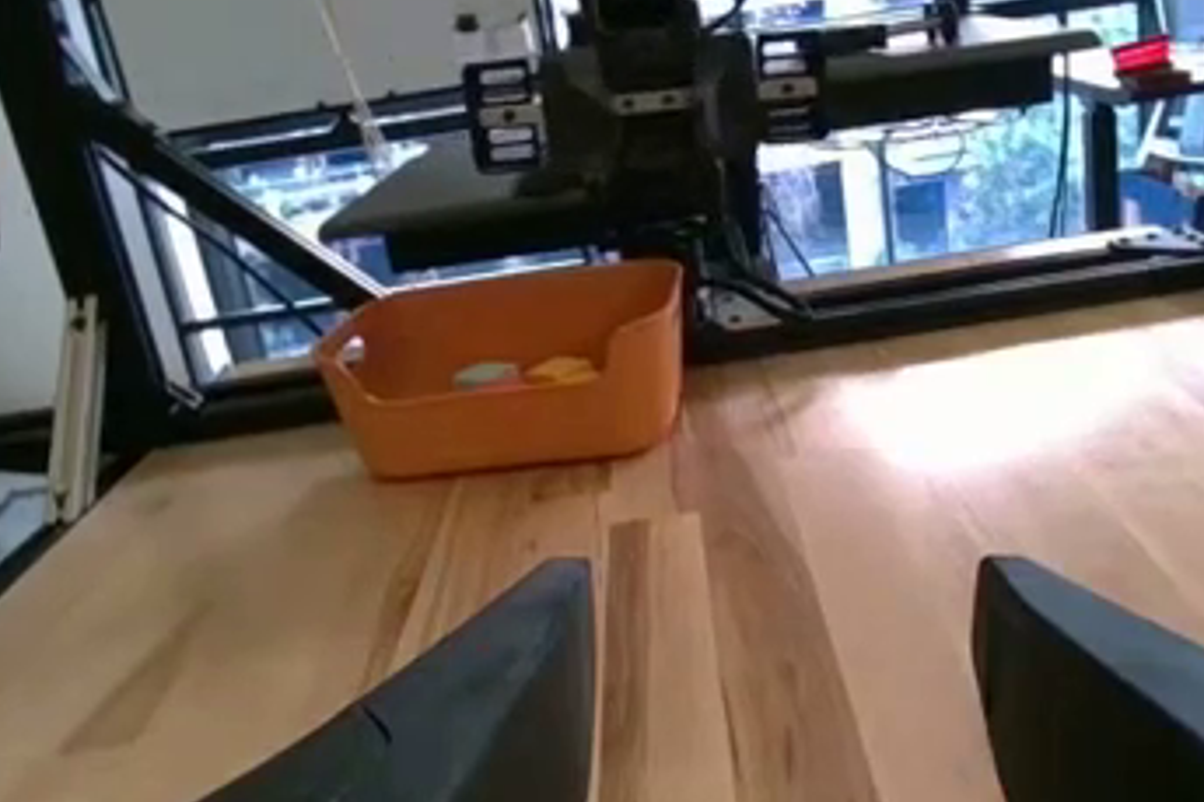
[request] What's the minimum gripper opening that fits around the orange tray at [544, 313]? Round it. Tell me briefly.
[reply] roughly 19 cm
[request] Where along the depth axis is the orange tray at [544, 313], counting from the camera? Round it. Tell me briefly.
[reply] Looks like 72 cm.
